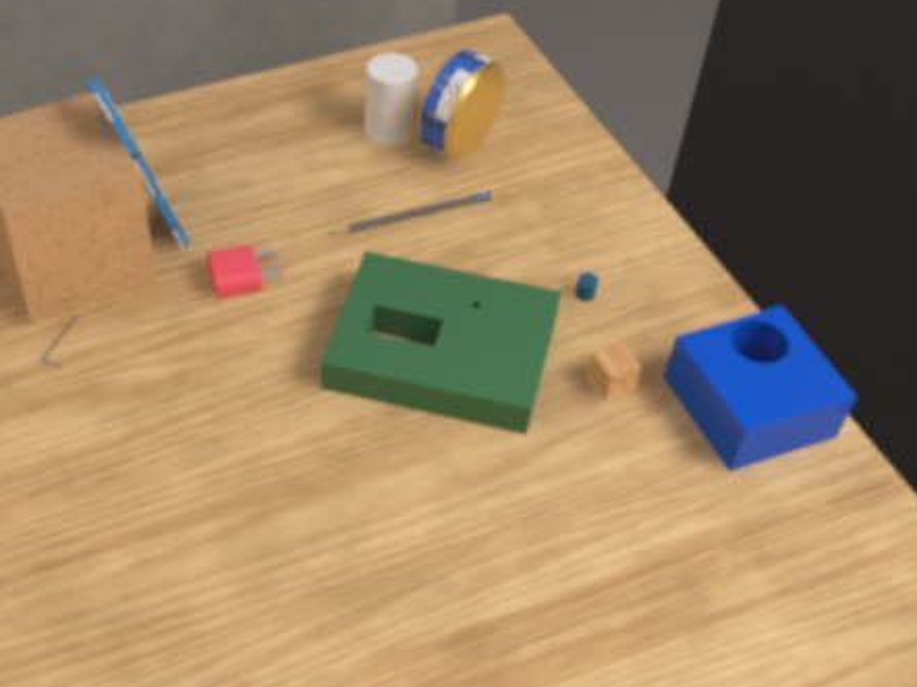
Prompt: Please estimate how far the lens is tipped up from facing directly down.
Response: 43°

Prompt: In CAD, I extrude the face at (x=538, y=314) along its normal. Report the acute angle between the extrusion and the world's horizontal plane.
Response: 90°

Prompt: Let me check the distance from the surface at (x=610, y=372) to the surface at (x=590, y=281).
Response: 10.2 cm

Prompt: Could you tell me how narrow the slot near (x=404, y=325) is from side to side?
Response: 2.8 cm

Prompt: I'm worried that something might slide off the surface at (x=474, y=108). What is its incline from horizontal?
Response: 90°

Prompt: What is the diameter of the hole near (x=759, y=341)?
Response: 4.1 cm

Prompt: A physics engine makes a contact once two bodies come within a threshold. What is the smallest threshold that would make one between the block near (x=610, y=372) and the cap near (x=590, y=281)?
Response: 6.8 cm

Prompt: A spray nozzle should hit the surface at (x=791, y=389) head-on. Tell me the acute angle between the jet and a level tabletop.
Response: 90°

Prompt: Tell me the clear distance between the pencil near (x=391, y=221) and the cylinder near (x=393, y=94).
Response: 8.6 cm

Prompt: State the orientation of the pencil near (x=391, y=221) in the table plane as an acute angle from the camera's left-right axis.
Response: 23°

